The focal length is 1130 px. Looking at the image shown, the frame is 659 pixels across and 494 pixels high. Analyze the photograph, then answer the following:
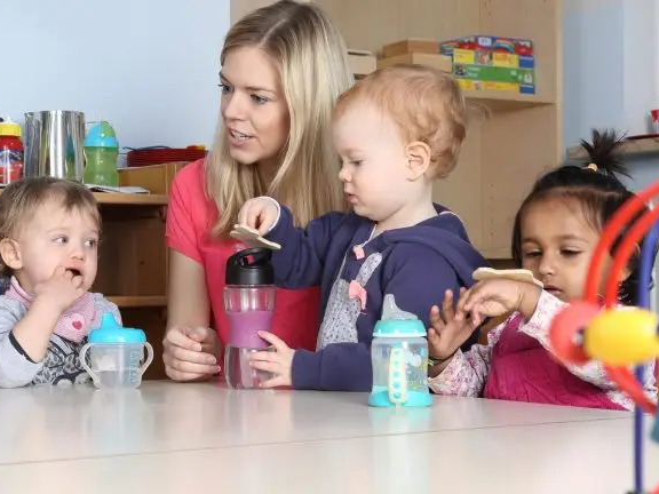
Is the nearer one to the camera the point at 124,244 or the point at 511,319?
the point at 511,319

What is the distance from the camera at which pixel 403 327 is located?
1177 mm

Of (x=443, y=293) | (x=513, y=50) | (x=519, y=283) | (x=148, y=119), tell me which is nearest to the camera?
(x=519, y=283)

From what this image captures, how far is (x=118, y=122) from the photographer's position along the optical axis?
3383mm

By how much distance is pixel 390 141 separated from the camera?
1.61 metres

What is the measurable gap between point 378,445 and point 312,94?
113 centimetres

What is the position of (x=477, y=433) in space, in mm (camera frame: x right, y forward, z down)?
(125, 947, 157)

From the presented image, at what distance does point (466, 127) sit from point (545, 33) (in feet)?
8.35

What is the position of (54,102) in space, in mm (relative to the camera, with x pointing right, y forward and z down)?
(-791, 3281, -416)

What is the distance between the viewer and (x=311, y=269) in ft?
5.88

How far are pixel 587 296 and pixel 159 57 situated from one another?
3152mm

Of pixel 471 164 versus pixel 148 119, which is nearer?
pixel 148 119

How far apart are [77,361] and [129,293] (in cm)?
159

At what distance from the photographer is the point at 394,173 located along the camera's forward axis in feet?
5.28

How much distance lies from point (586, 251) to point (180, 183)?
0.80 metres

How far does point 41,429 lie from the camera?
1052 mm

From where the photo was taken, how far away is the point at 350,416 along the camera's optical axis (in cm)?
110

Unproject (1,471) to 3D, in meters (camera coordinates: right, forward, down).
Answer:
(-0.22, 0.78, 0.15)

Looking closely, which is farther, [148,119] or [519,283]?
[148,119]

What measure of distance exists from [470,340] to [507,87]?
99.0 inches

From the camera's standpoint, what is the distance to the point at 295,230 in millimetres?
1745

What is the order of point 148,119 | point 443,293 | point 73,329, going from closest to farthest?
point 443,293, point 73,329, point 148,119

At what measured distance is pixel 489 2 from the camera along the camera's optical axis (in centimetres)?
438
